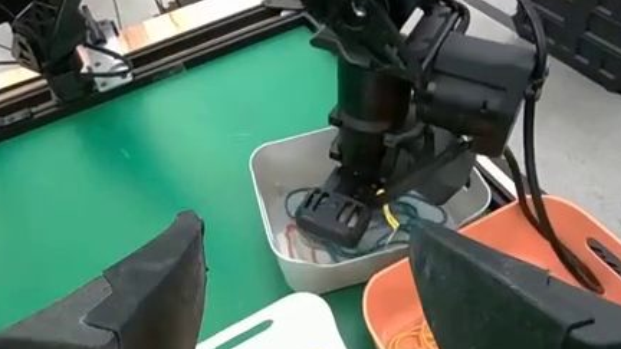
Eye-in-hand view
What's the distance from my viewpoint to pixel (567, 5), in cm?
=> The depth is 176.8 centimeters.
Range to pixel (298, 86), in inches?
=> Looks like 25.3 inches.
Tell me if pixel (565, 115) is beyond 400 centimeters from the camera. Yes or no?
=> no
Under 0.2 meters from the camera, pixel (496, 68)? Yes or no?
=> no
